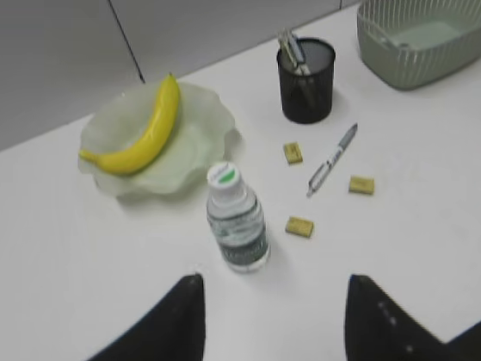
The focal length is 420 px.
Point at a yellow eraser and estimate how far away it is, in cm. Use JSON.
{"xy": [297, 226], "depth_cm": 52.9}
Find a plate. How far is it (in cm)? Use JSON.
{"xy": [194, 146], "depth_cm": 63.9}
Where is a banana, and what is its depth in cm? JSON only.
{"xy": [127, 161], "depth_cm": 58.9}
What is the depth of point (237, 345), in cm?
46.4
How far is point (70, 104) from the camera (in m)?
0.676
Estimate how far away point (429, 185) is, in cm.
55.8
